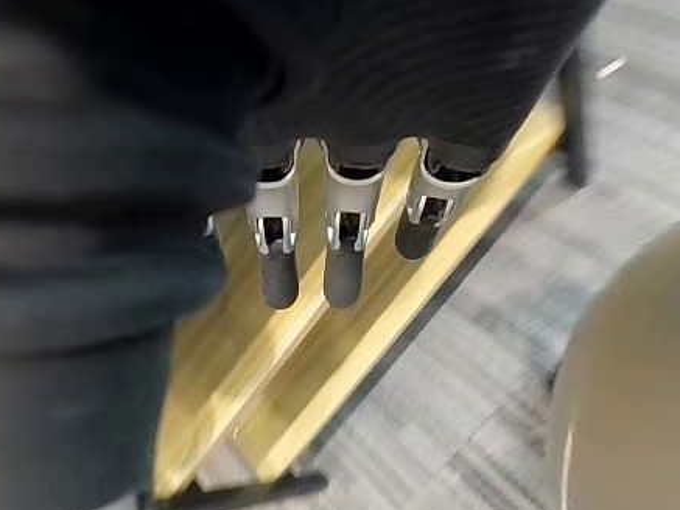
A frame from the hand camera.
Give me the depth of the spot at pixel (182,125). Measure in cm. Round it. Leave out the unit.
5
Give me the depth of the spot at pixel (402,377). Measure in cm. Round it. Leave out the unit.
63
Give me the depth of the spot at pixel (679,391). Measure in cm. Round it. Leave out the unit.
15
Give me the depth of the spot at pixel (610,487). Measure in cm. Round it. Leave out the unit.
16
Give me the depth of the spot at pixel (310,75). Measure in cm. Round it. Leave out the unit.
6
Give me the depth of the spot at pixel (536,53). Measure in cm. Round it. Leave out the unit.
7
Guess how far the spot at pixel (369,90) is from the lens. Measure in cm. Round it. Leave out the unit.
7
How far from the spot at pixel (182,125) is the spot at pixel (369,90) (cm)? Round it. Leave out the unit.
3
